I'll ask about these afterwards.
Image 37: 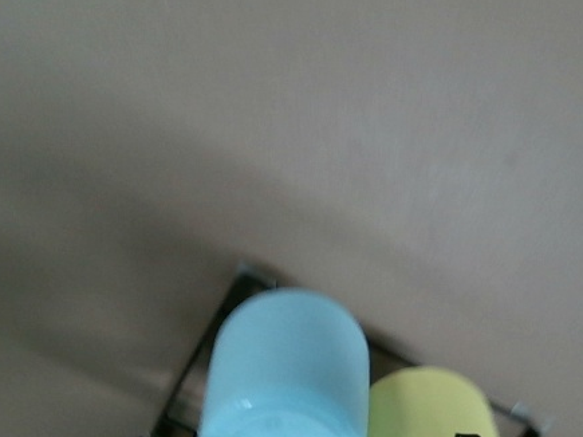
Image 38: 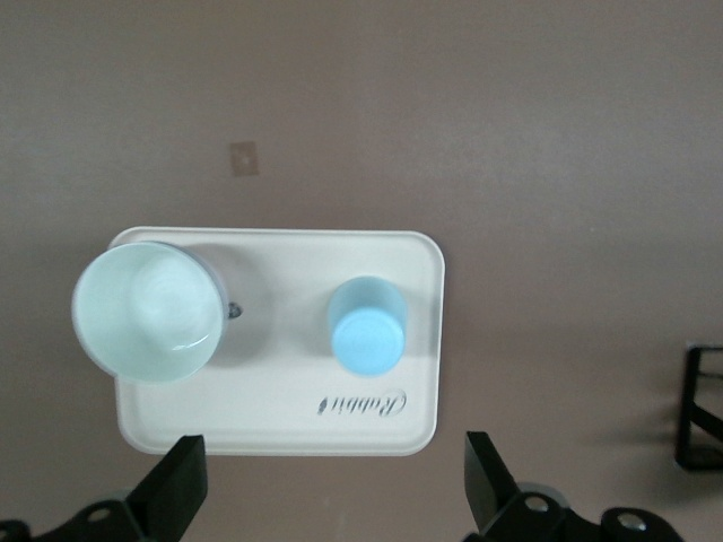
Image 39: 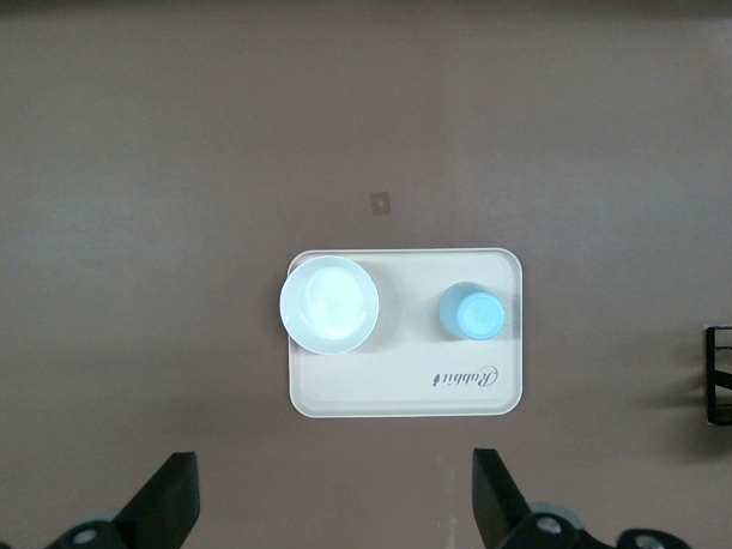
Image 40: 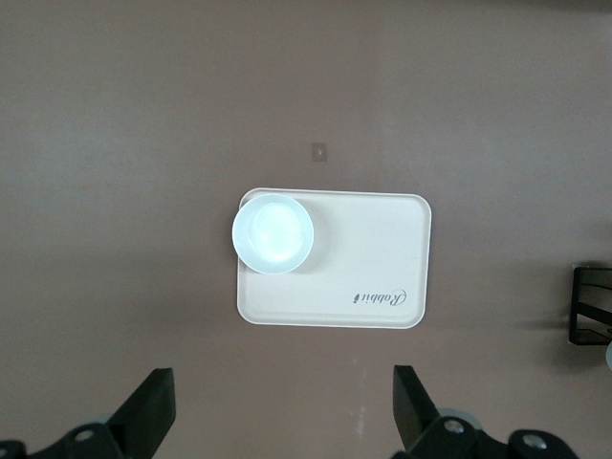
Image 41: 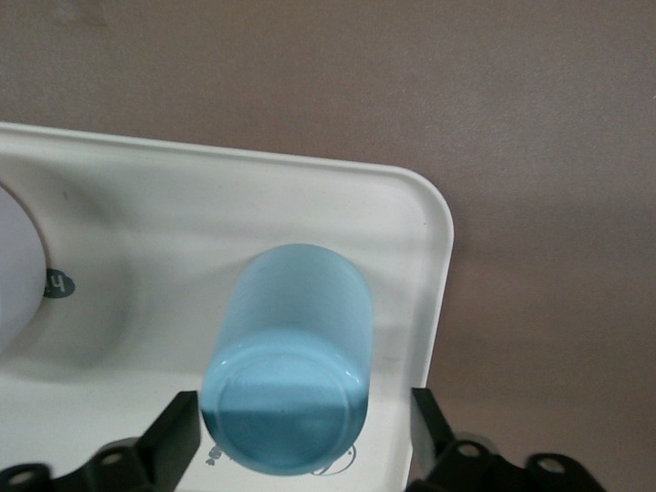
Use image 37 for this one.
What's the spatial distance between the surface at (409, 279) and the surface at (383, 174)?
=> about 6.9 cm
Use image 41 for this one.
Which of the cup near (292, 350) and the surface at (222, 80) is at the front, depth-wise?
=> the cup near (292, 350)
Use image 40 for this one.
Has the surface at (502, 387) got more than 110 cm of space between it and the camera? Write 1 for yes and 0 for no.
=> 0
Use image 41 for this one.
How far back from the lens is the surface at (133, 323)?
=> about 20.8 cm
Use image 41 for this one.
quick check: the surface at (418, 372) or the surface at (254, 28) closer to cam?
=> the surface at (254, 28)
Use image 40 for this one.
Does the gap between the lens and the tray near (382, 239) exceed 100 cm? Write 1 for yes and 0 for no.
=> 0
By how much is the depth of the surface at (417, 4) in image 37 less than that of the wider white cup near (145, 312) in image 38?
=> 8.3 cm
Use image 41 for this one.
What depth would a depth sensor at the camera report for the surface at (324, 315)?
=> about 14.5 cm
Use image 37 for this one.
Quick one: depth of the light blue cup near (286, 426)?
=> about 17.8 cm
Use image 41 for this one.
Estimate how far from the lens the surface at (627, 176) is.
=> about 19.7 cm
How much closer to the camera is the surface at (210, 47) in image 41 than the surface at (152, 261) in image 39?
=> 43.4 cm
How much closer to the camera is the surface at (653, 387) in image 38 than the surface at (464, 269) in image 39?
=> 17.5 cm
